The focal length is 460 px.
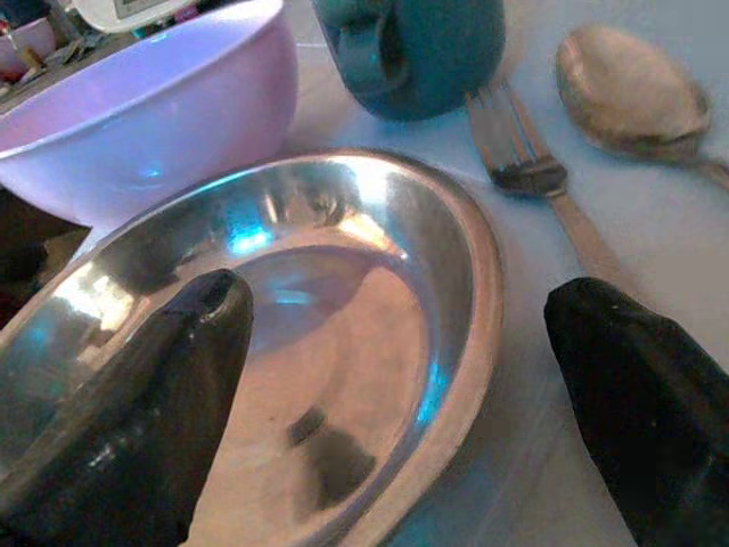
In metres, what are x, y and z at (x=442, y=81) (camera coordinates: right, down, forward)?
(0.031, -0.074, 0.182)

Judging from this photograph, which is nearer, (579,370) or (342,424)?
(579,370)

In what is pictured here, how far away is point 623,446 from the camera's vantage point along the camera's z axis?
2.76 inches

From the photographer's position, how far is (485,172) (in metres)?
0.161

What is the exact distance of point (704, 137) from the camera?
0.432 ft

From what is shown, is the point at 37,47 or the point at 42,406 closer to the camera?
the point at 42,406

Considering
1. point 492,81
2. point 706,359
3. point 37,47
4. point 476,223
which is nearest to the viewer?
point 706,359

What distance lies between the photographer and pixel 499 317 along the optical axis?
0.281 ft

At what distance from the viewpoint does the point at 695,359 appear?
6.4cm

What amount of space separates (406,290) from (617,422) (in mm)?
73

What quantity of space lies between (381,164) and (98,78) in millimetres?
199

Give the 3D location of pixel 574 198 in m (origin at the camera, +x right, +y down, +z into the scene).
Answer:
(0.062, -0.021, 0.137)

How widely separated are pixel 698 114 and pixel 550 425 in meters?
0.105

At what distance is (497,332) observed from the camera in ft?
0.272

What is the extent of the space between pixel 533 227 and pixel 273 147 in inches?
4.62

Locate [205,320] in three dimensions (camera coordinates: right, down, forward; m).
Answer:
(-0.026, 0.009, 0.076)

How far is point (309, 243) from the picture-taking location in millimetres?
166

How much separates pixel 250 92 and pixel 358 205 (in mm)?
66

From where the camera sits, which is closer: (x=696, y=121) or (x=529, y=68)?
(x=696, y=121)

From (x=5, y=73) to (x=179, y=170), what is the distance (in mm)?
970

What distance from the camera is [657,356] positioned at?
0.065 m

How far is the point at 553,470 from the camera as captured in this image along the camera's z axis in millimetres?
84

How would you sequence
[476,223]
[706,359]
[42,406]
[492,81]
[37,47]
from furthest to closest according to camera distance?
[37,47]
[492,81]
[42,406]
[476,223]
[706,359]
